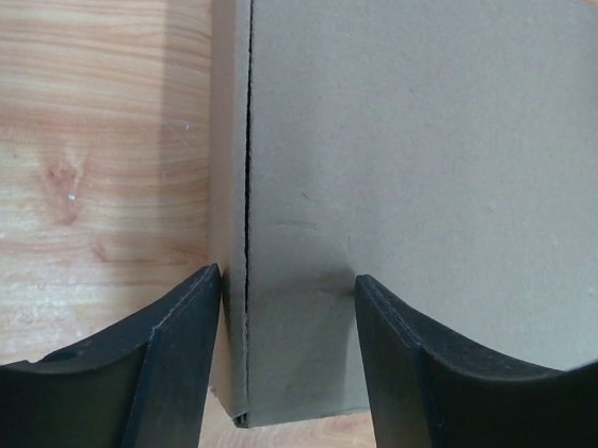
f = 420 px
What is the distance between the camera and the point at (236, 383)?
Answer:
13.6 centimeters
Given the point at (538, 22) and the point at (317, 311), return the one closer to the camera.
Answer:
The point at (317, 311)
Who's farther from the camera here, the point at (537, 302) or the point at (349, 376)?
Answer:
The point at (537, 302)
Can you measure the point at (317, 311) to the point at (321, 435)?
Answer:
10.0 centimeters
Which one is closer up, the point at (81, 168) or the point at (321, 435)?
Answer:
The point at (81, 168)
